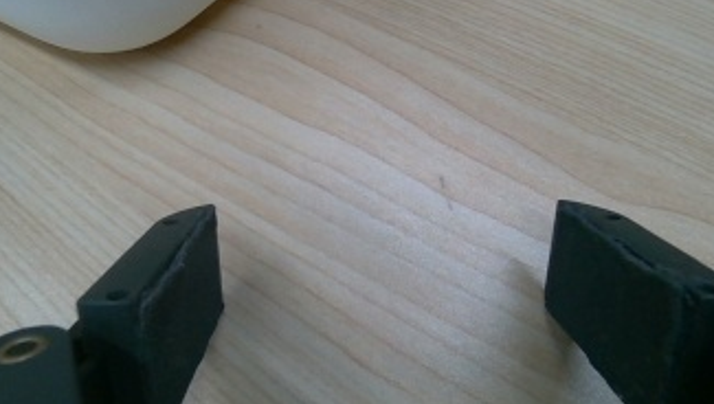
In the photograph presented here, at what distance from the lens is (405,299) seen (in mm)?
108

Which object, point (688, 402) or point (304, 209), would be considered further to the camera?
point (304, 209)

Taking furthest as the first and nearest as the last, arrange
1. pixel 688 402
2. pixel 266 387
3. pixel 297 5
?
pixel 297 5 > pixel 266 387 > pixel 688 402

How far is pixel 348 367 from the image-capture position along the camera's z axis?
0.100m

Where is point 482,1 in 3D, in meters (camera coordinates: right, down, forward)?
(0.041, -0.066, 0.156)

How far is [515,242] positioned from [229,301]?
0.223 ft

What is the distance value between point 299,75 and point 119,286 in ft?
0.303

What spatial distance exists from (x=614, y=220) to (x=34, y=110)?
146 millimetres

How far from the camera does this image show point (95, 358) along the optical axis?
0.059 meters

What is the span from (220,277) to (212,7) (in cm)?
9.5

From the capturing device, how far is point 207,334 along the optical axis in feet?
0.277

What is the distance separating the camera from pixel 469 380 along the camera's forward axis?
0.100 metres

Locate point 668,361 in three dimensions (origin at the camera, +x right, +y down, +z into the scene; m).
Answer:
(0.041, 0.021, 0.064)

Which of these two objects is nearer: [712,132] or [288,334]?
[288,334]

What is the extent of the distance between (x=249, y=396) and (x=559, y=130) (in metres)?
0.103

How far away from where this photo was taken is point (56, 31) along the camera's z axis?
126 mm

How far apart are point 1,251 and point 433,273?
0.337 feet

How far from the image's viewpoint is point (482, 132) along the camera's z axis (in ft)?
0.429

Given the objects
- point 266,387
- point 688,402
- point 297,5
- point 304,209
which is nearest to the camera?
point 688,402

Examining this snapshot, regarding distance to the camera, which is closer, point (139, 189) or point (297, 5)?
point (139, 189)

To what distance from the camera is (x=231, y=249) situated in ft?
0.369

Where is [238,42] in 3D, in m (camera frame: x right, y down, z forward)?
(-0.036, -0.049, 0.145)

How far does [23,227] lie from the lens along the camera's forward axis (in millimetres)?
114
